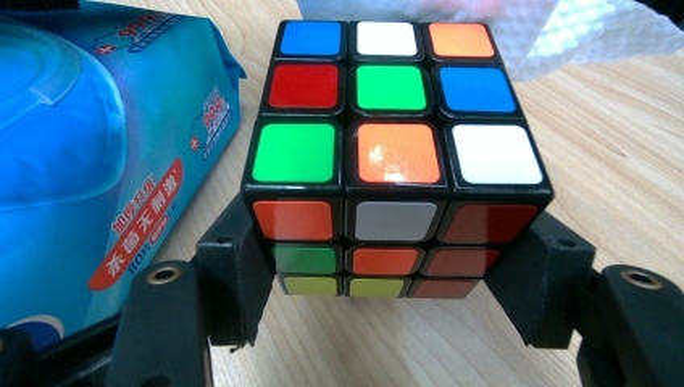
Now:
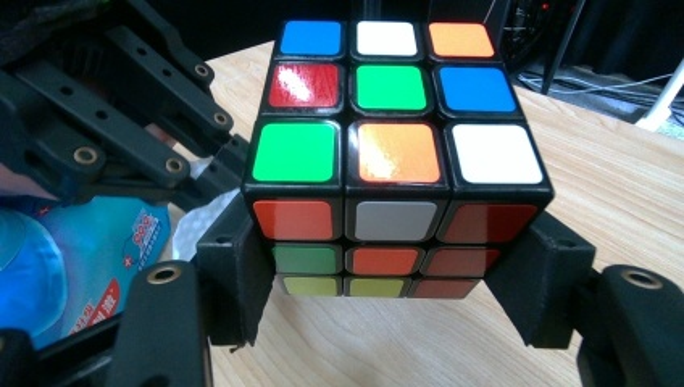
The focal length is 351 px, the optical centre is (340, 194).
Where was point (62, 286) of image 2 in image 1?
[122, 148]
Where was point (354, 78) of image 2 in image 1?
moved
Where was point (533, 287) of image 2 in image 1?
on the gripper
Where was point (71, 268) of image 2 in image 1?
[134, 130]
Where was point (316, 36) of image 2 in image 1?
moved
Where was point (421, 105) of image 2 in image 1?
moved
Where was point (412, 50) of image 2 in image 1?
moved
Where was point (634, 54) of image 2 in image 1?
out of view
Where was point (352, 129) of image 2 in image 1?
moved
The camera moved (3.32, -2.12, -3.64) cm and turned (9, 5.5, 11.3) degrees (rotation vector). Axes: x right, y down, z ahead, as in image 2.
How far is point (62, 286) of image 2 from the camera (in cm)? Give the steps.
In image 1: (122, 148)
Lens distortion: small
With the camera's turn undone = (122, 148) rotated by (-9, -5.5, -11.3) degrees = (72, 252)
Parallax in y = 252 - 286 = -34 px
Pixels from centre = 252 - 194 = 58 px
Depth = (focal length * move down - pixels from centre * move ahead) / parallax = (351 * (-2.12) - 58 * (-3.64)) / (-34) = (-744.12 - (-211.12)) / (-34) = -533 / (-34) = 15.7 cm
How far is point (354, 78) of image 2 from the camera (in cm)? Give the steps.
In image 1: it moved, so can't triangulate
Estimated depth ≈ 7.3 cm
